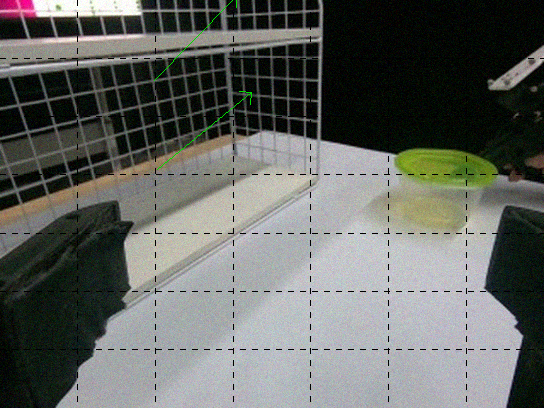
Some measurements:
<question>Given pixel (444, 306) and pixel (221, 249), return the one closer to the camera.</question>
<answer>pixel (444, 306)</answer>
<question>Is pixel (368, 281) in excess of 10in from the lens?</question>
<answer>yes</answer>
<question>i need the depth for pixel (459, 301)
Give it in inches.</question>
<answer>11.8</answer>
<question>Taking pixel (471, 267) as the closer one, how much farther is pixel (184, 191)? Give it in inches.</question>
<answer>5.3</answer>
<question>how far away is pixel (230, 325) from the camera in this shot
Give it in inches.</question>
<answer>11.2</answer>
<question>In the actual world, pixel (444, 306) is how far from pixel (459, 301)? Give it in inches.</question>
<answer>0.6</answer>
